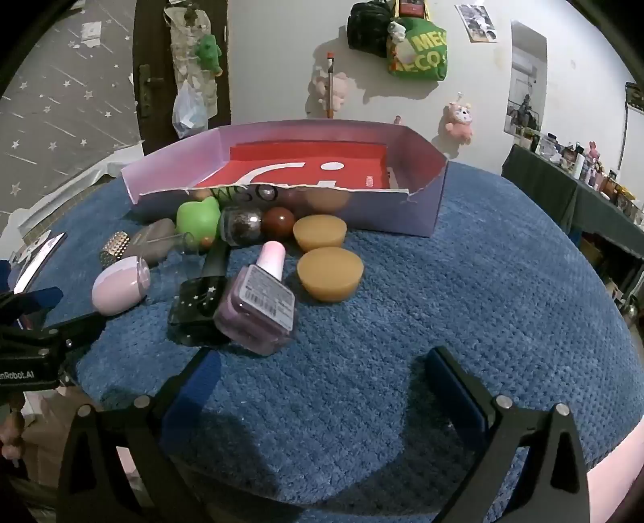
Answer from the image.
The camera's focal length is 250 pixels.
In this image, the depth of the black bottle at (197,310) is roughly 11.1 cm.
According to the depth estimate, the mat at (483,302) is 13.8 cm from the camera.
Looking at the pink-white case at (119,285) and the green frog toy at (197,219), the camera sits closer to the pink-white case.
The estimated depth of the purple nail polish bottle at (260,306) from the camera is 10.0 cm.
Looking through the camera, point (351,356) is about 11.5 cm away.
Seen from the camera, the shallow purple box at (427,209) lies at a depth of 17.3 cm.
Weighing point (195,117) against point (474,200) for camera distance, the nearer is point (474,200).
